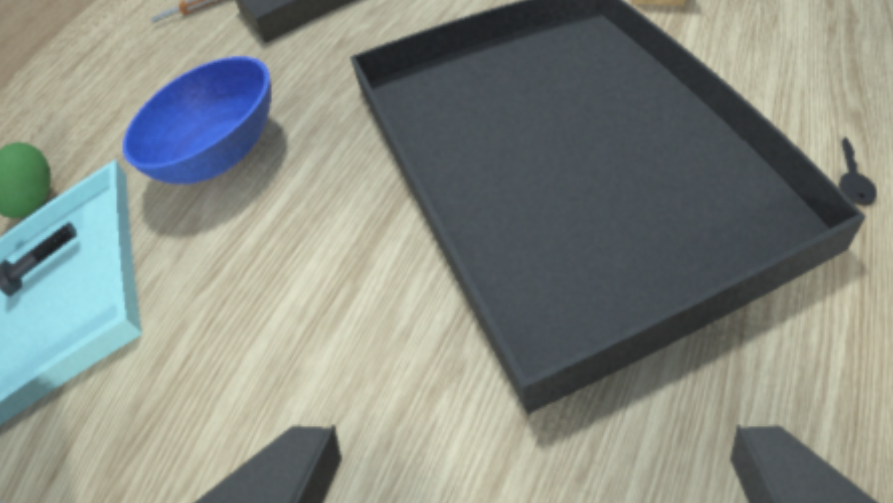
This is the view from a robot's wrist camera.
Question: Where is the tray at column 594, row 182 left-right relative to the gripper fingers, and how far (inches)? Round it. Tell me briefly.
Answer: Best guess: 1 inch right.

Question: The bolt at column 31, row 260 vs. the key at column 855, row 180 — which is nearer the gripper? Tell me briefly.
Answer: closer: the key

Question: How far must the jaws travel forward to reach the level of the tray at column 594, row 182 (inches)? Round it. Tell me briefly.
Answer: 9 inches more.

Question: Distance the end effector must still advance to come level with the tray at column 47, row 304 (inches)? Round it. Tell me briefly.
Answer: 7 inches or so.

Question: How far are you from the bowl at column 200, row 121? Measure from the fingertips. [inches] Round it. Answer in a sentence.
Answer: Distance is 15 inches.

